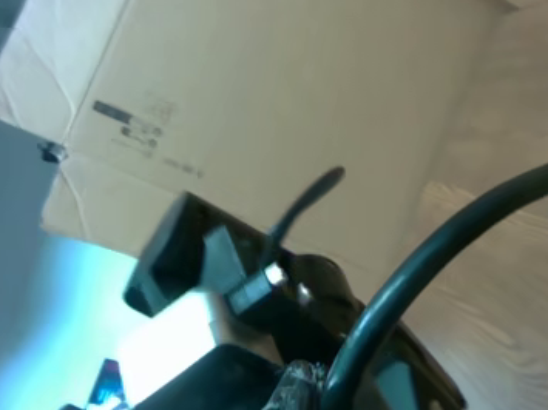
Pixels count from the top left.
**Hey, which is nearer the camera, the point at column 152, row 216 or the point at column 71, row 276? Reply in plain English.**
The point at column 152, row 216 is the nearer one.

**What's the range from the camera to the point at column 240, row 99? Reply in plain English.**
Looks like 1.002 meters.

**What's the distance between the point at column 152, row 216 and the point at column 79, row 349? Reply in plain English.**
About 3.427 meters.

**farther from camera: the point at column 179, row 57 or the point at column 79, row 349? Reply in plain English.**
The point at column 79, row 349 is the more distant one.

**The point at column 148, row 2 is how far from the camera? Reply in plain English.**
The camera is 0.965 meters from the point at column 148, row 2.

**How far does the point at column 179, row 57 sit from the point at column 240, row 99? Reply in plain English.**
They're about 0.134 meters apart.

